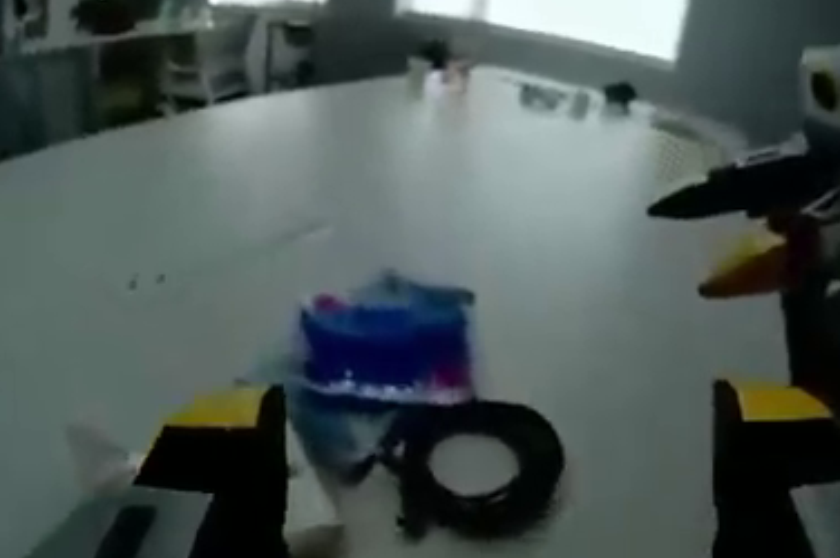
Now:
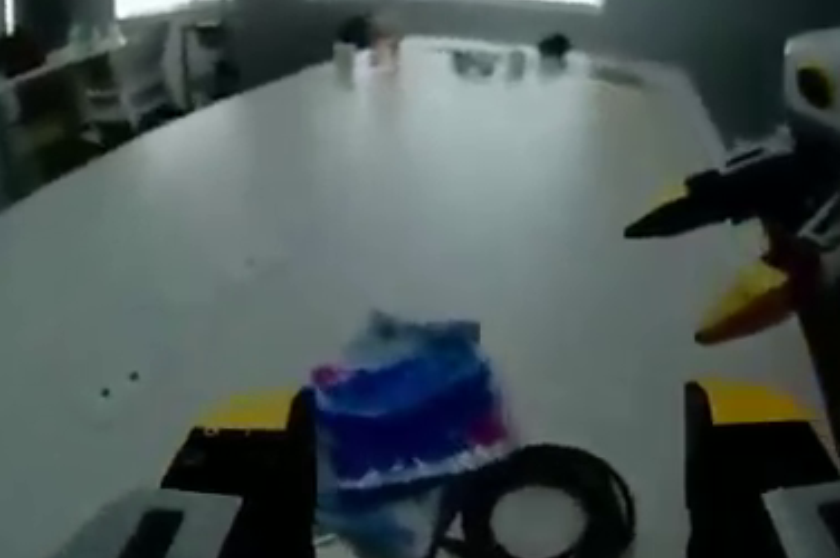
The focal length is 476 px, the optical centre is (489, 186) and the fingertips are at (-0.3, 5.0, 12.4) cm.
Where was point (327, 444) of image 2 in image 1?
[308, 350]
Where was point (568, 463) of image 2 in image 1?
[519, 422]
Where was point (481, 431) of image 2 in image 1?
[446, 376]
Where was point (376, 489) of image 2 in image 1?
[338, 397]
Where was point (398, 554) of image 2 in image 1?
[337, 456]
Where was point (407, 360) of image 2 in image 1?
[401, 308]
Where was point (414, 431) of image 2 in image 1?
[387, 359]
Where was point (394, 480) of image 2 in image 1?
[356, 394]
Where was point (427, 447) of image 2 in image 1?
[395, 376]
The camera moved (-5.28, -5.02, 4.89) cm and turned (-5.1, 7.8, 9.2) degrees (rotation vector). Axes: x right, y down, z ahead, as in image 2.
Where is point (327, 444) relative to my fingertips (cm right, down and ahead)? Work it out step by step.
In image 1: (308, 350)
Lens distortion: too large to triangulate
Estimated depth ≈ 26.4 cm
Right of the camera ≈ -10.6 cm
Down from the camera ≈ 16.8 cm
From the fingertips = (right, down, depth) - fingertips = (-10.6, 16.8, 26.4) - (-0.3, 5.0, 12.4) = (-10.3, 11.8, 14.0) cm
Between the fingers? no
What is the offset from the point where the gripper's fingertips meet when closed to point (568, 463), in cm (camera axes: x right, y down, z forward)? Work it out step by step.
In image 1: (519, 422)
Lens distortion: too large to triangulate
Estimated depth ≈ 28.6 cm
Right of the camera ≈ 5.5 cm
Down from the camera ≈ 19.1 cm
From the fingertips = (right, down, depth) - fingertips = (5.5, 19.1, 28.6) - (-0.3, 5.0, 12.4) = (5.8, 14.1, 16.2) cm
Between the fingers? no
